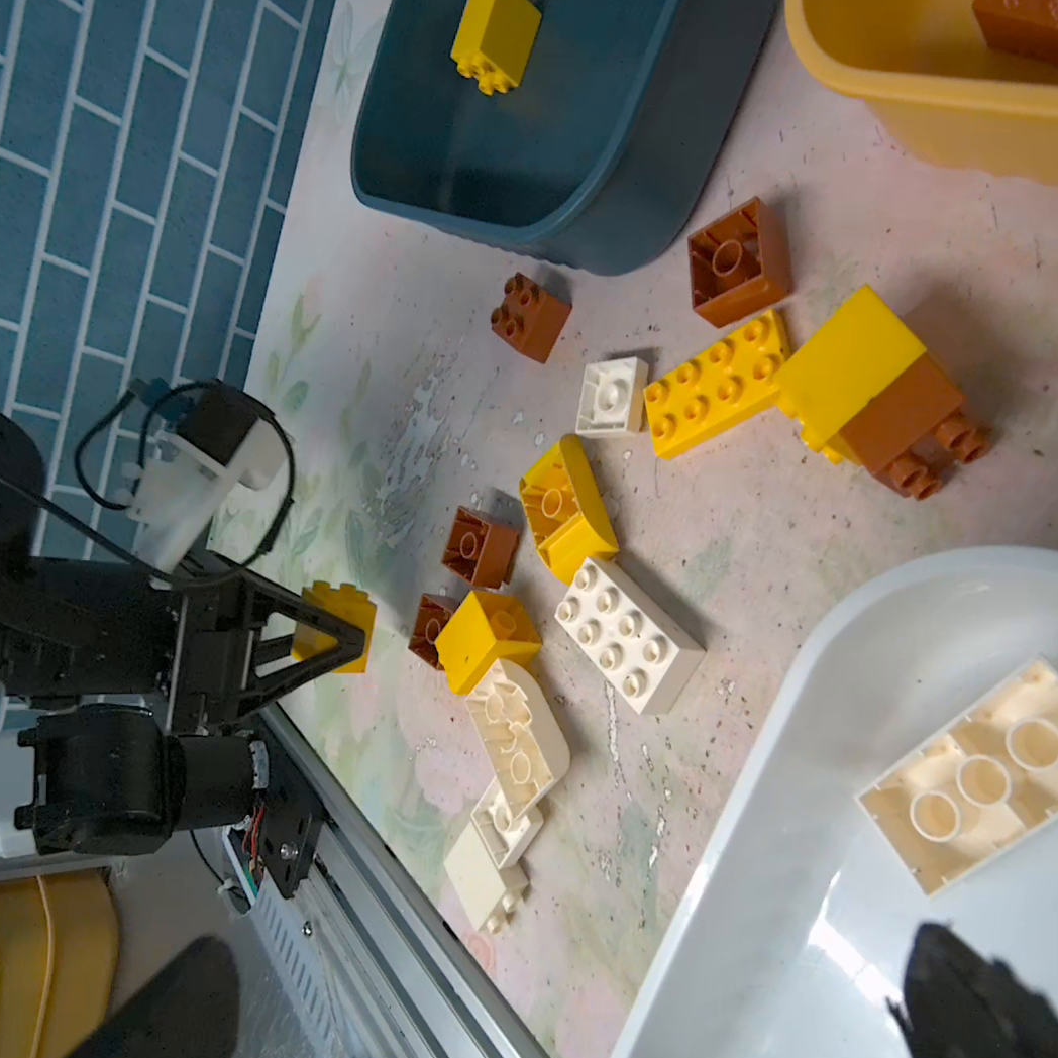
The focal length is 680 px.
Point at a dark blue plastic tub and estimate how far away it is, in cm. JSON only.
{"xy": [512, 180], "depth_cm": 40.3}
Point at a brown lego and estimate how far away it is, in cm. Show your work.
Location: (740, 251)
Edges: (714, 222), (763, 308)
Span in the image = sqrt((763 - 714)**2 + (308 - 222)**2) = 99 px
Physical span ~ 4.1 cm
Depth = focal length * physical span / span in the image = 680 * 4.1 / 99 = 28.2 cm
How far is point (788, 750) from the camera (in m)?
0.188
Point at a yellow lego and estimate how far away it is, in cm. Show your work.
Location: (498, 20)
Edges: (460, 24), (531, 47)
Span in the image = sqrt((531 - 460)**2 + (47 - 24)**2) = 75 px
Physical span ~ 4.2 cm
Depth = focal length * physical span / span in the image = 680 * 4.2 / 75 = 38.1 cm
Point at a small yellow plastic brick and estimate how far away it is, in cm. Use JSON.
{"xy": [343, 601], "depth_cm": 36.9}
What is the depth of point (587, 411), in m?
0.330
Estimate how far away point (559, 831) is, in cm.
32.2
